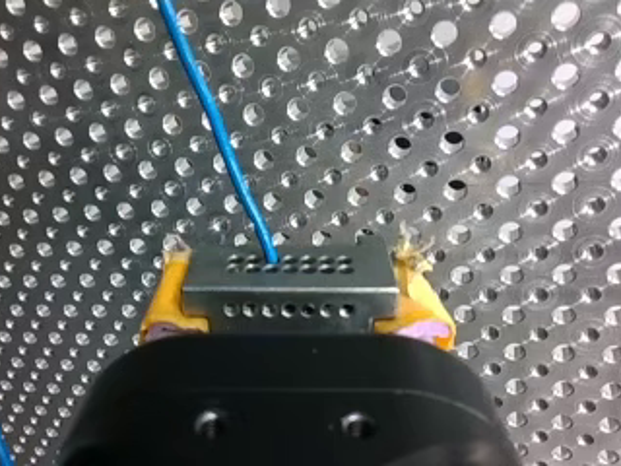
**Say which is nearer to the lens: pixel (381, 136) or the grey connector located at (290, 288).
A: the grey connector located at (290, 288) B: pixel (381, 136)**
A

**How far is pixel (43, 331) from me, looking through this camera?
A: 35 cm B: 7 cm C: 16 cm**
A

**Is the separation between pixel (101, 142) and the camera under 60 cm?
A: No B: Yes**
B

